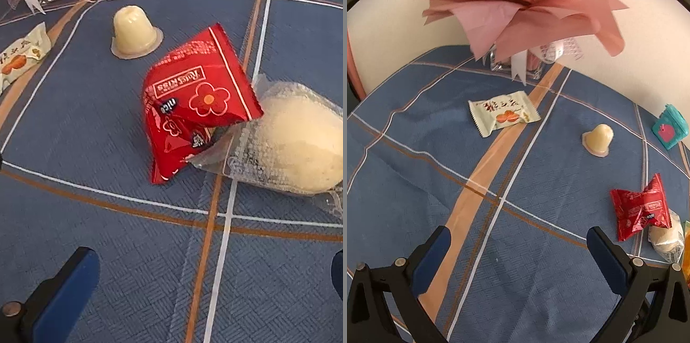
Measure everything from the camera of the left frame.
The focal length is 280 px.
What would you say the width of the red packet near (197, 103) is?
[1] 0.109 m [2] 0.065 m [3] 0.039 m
2
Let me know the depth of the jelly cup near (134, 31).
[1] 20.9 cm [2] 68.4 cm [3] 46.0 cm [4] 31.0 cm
1
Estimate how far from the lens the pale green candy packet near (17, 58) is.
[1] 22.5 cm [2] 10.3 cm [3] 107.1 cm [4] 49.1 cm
1
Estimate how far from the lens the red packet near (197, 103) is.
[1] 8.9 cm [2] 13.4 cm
2
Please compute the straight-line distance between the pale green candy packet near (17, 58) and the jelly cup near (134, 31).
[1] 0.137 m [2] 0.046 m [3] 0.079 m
1
